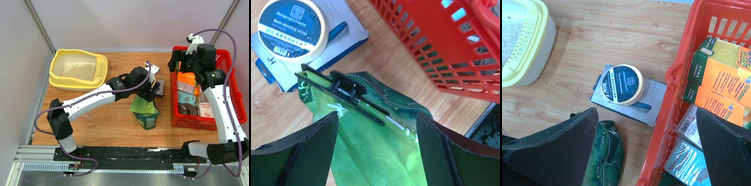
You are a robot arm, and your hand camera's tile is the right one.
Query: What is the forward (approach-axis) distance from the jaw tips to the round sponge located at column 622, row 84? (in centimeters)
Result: 20
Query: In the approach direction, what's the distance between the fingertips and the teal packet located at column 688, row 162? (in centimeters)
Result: 2
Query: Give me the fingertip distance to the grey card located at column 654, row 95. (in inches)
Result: 11
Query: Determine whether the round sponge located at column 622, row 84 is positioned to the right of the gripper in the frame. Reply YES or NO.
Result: NO
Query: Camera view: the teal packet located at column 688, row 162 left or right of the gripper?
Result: right
